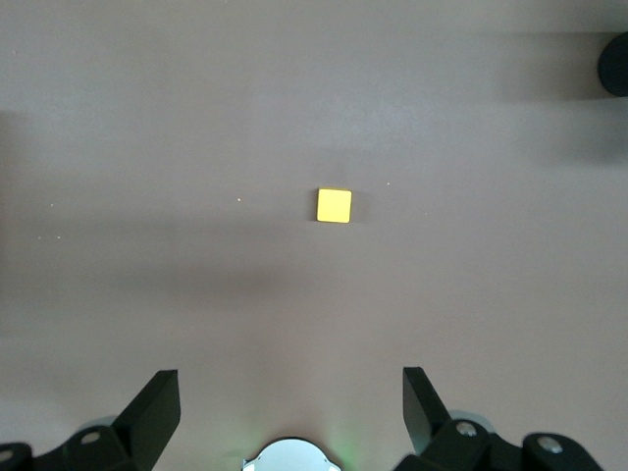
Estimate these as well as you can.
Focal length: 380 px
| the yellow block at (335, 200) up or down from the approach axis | up |
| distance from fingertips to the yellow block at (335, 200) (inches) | 17.4 |
